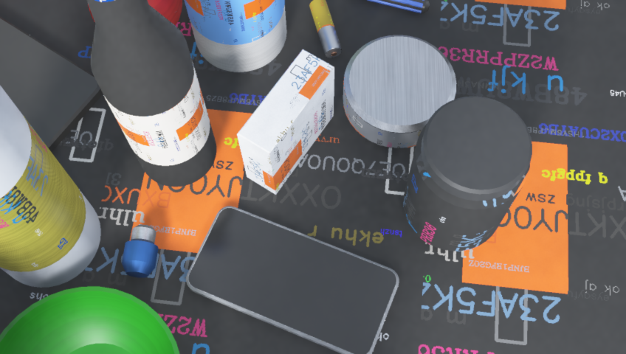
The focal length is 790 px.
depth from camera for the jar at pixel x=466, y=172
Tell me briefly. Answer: 477 mm from the camera.
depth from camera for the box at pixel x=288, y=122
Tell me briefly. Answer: 533 mm from the camera.
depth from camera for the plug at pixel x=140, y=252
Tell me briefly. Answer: 552 mm from the camera.
